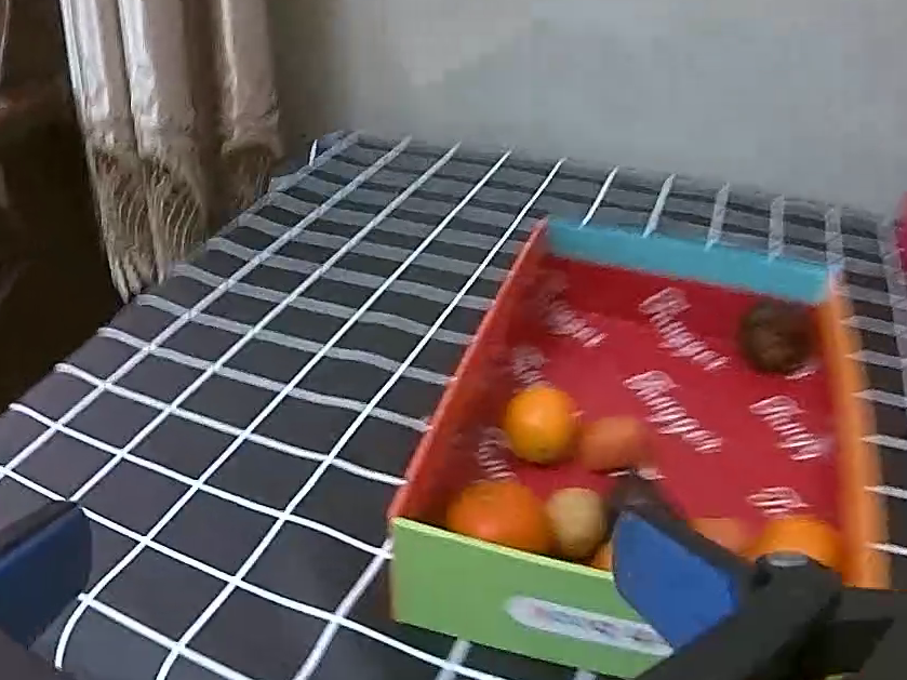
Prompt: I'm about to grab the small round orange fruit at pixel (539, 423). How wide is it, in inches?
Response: 1.3 inches

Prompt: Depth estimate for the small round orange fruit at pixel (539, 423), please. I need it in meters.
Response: 0.340 meters

